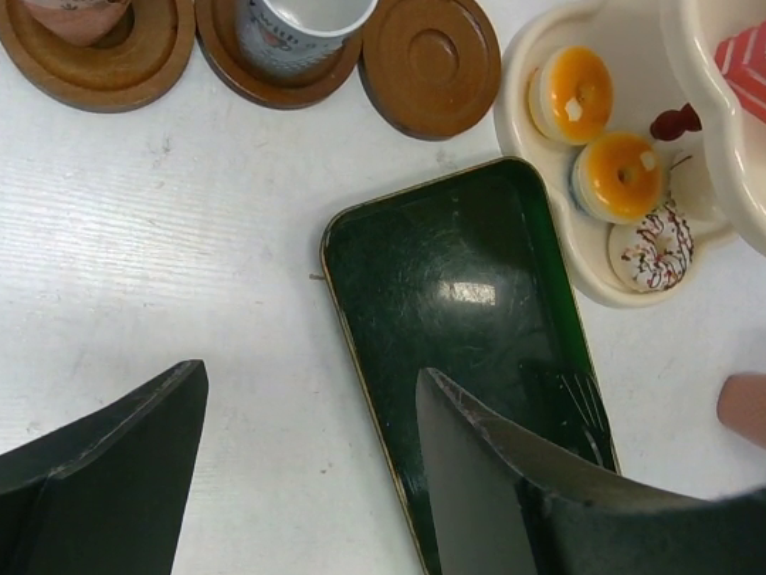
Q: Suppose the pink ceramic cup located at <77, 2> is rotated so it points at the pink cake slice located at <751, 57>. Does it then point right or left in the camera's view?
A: right
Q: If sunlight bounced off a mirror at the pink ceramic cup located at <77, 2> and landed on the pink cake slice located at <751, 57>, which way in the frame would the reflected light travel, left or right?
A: right
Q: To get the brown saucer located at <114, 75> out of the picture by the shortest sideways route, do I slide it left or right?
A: left
